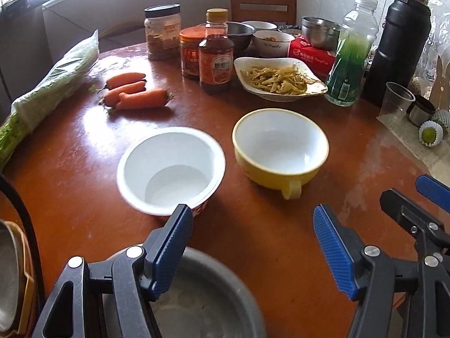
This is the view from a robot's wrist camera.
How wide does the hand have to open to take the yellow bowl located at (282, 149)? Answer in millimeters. 111 mm
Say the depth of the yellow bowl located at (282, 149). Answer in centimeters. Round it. 29 cm
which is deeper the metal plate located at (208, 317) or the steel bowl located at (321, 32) the steel bowl
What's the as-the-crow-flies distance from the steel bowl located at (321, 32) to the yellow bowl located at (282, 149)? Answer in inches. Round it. 12 in
